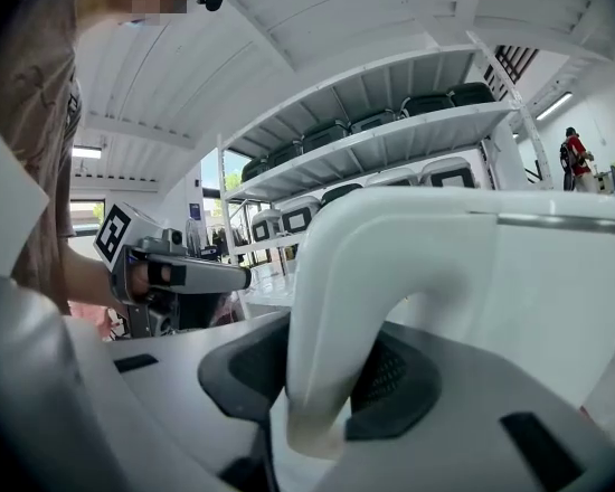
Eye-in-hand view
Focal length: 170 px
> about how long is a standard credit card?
about 8.5 cm
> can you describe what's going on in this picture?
a gripper is around a curved white handle-like part in the foreground, while someone on the left holds another device. behind them are white metal shelves lined with dark and light bins or cases, in a bright room with a white ceiling. another person in a red top is off in the background on the right.
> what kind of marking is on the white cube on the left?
a black and white square tag pattern
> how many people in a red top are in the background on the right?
just one
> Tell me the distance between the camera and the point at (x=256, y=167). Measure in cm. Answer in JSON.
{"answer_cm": 120.6}
